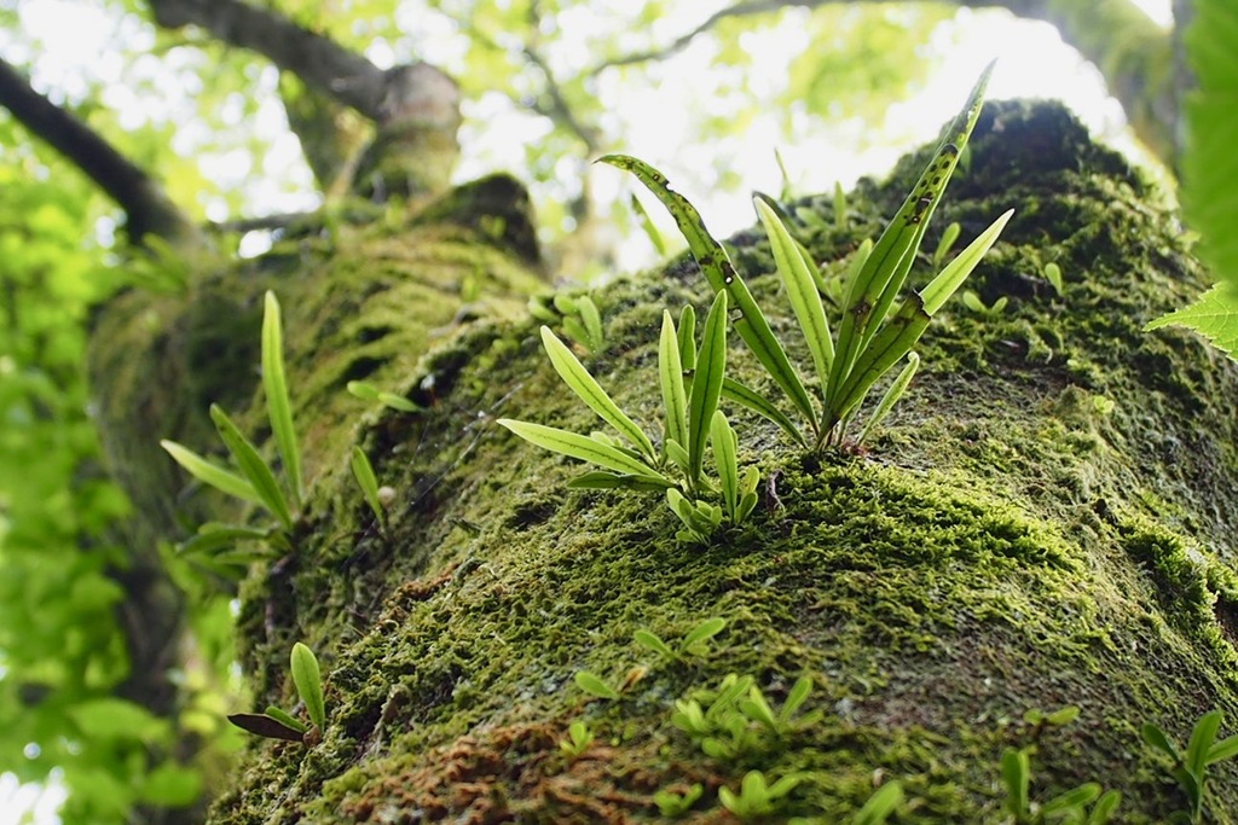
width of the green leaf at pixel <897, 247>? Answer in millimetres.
11 millimetres
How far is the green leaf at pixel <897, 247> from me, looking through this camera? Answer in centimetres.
34.5 centimetres
